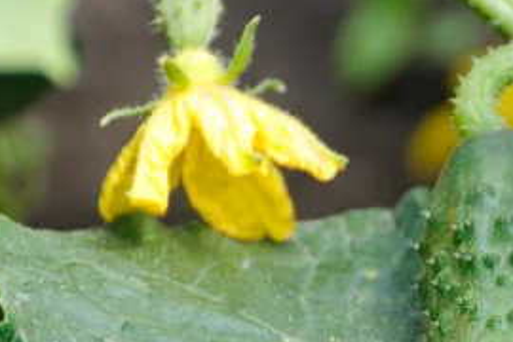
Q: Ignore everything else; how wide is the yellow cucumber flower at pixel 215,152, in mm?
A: about 42mm
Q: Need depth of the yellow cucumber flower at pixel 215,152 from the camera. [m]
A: about 0.446m
